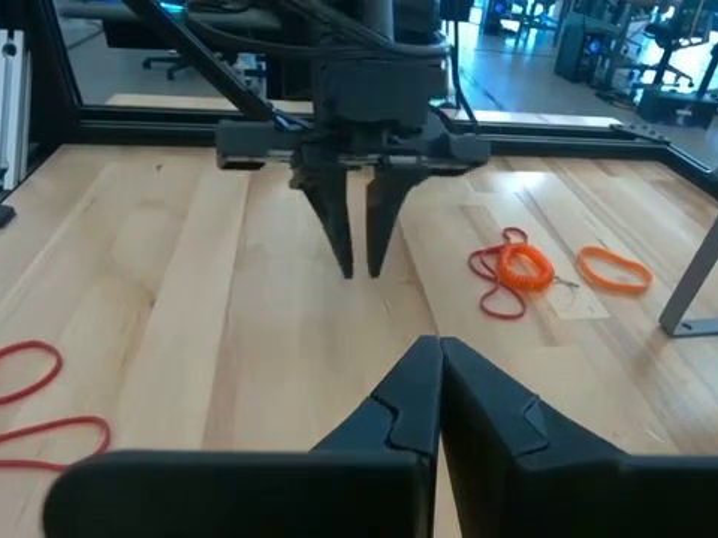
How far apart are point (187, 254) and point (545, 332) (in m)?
0.270

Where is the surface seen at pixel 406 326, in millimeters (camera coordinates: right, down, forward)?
(32, 39, 324)

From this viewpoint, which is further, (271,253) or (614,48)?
(614,48)

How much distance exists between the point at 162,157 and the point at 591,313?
44.5 cm

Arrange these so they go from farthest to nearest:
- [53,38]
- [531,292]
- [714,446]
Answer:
[53,38], [531,292], [714,446]

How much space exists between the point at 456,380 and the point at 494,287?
0.295m

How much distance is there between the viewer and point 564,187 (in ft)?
1.739

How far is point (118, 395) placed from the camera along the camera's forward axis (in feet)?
0.880

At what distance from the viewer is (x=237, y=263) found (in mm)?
374

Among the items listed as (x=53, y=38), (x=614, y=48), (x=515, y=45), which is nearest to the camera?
(x=53, y=38)

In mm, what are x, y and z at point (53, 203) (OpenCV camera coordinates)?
(-259, -55, 433)

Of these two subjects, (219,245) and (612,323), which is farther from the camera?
(219,245)

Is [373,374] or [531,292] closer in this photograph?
[373,374]

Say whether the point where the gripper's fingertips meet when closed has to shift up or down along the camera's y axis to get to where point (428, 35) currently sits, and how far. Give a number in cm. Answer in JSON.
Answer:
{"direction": "up", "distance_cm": 16.0}

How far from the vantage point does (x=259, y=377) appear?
11.12 inches

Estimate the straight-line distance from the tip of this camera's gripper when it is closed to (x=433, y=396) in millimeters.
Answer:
35

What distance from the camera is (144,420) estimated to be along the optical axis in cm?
25.5

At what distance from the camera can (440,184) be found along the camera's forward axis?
512mm

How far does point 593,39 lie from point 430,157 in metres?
4.954

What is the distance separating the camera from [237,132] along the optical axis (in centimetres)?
28.9

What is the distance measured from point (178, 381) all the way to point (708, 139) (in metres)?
4.109

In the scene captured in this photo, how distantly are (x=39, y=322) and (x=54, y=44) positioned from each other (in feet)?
1.083

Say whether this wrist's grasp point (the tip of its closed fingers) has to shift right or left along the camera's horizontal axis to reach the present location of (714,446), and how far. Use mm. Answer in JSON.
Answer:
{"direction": "right", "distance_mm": 178}

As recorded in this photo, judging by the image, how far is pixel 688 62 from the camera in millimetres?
3985

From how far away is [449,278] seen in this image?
372 mm

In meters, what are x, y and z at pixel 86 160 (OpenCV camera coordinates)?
(-0.274, -0.109, 0.511)

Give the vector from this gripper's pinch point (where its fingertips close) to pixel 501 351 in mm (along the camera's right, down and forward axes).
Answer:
(73, 35, 199)
